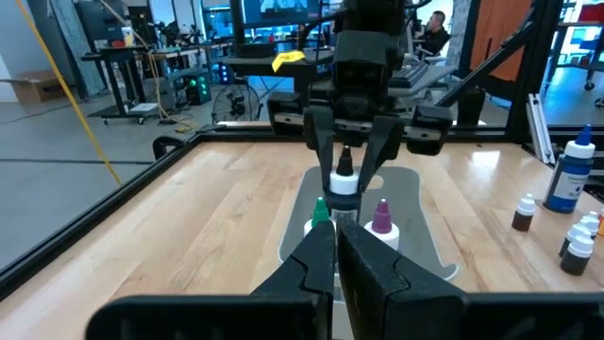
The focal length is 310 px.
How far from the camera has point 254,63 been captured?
1.149 m

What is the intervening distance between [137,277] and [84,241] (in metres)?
0.127

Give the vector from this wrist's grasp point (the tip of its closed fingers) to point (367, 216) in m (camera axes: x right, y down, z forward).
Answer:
(0.076, 0.040, 0.306)

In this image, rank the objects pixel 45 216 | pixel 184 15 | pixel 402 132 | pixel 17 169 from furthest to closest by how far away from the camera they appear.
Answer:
1. pixel 184 15
2. pixel 17 169
3. pixel 45 216
4. pixel 402 132

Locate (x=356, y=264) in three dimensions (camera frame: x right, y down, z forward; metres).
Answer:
(0.014, 0.024, 0.080)

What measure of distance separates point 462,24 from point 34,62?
6128 millimetres

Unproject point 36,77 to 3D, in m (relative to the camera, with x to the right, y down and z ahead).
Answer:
(-4.087, -1.447, 4.608)

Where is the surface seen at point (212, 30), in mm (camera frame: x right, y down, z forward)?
(-1352, -2098, 4484)

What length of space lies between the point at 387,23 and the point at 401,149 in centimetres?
39.9

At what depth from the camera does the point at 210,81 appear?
14.977 feet

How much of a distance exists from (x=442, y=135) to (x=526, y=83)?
482 mm

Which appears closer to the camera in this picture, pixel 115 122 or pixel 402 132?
pixel 402 132

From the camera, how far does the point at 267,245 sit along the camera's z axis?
1.272 feet

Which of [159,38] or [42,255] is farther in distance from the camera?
[159,38]

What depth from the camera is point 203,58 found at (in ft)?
14.646

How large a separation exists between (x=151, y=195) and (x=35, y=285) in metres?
0.200

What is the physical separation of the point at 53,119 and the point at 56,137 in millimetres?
1005

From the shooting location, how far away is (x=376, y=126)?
0.287 meters

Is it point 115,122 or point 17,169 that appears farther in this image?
point 115,122

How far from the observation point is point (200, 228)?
0.425 metres

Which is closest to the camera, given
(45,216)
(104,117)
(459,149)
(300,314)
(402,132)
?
(300,314)

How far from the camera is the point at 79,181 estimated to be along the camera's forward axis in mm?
2371

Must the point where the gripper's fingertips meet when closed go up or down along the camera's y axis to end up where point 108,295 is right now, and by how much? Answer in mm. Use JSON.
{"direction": "down", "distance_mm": 110}

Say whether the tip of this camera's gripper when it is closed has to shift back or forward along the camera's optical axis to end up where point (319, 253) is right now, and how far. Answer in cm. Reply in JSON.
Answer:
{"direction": "back", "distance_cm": 3.3}

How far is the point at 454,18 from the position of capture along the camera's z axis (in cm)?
366.6

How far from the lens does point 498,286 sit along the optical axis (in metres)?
0.313

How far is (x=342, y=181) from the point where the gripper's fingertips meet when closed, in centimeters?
15.9
